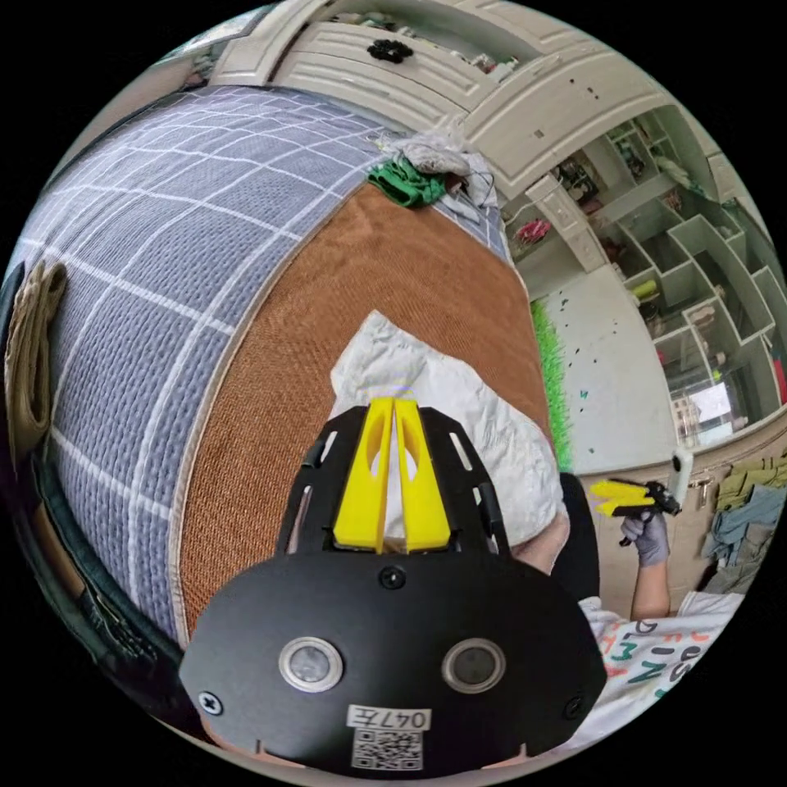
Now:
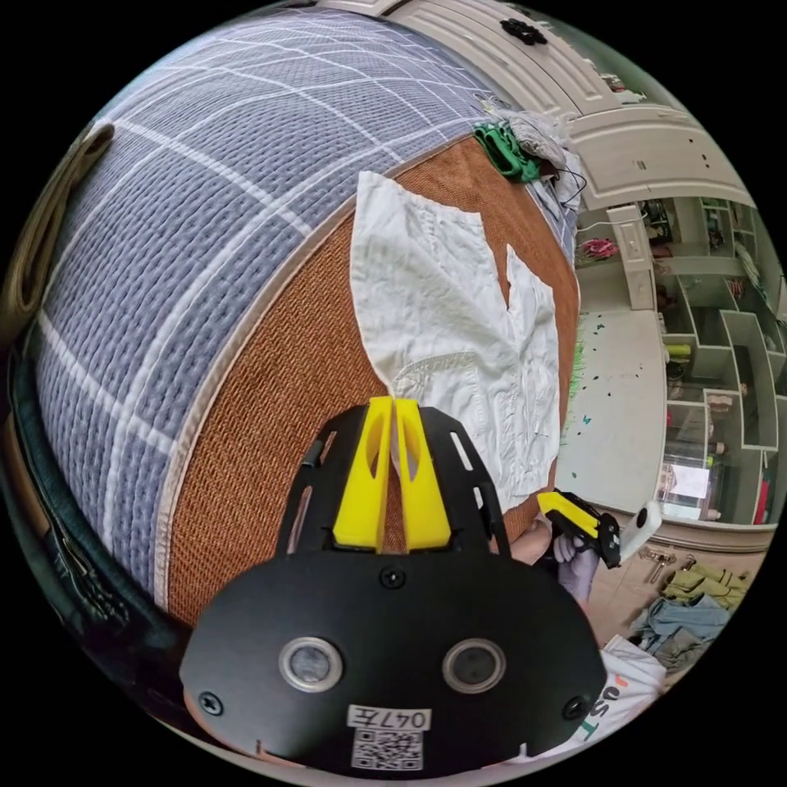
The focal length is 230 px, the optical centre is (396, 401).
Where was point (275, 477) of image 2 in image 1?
[248, 525]
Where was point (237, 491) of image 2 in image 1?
[222, 541]
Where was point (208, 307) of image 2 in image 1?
[174, 408]
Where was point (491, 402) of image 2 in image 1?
hidden
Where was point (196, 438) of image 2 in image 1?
[184, 503]
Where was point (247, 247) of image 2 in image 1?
[190, 357]
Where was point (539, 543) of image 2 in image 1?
[556, 534]
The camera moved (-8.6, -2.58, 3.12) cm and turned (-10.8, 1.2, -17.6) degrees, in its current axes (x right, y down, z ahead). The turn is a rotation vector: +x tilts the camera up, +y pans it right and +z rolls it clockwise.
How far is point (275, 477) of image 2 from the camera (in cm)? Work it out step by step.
Match in image 1: (248, 525)
Lens distortion: too large to triangulate
Estimated depth ≈ 18.1 cm
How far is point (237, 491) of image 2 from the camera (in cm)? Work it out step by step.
Match in image 1: (222, 541)
Lens distortion: too large to triangulate
Estimated depth ≈ 16.1 cm
